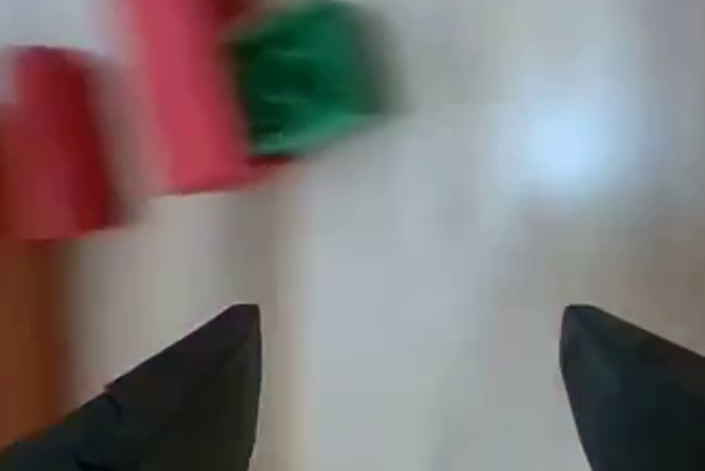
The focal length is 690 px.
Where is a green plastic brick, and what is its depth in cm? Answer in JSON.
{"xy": [300, 53], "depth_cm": 17.8}
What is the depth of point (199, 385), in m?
0.075
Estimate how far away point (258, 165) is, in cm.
18.3
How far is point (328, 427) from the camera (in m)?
0.207
